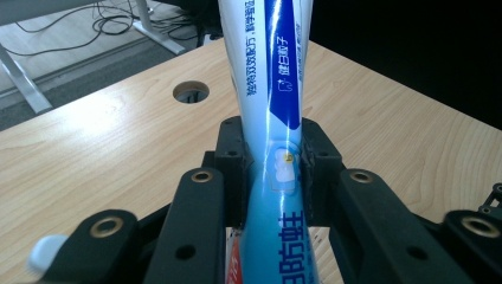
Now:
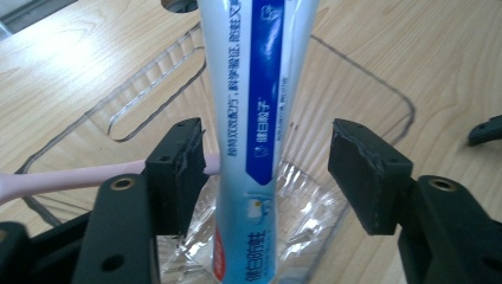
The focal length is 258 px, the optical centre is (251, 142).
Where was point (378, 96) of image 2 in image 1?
hidden
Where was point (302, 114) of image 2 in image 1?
hidden
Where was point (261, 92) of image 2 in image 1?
moved
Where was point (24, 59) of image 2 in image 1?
[51, 134]
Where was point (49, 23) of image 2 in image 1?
[78, 104]
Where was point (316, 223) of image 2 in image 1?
out of view
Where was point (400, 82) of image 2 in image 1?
hidden
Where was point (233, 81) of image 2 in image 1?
moved
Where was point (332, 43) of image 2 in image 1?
hidden
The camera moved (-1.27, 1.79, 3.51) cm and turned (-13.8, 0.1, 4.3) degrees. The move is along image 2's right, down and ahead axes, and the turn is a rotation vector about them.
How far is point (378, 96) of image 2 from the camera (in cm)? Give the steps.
Match in image 1: hidden, so can't triangulate
Depth: about 23.3 cm
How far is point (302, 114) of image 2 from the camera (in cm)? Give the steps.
Match in image 1: hidden, so can't triangulate
Depth: about 22.2 cm
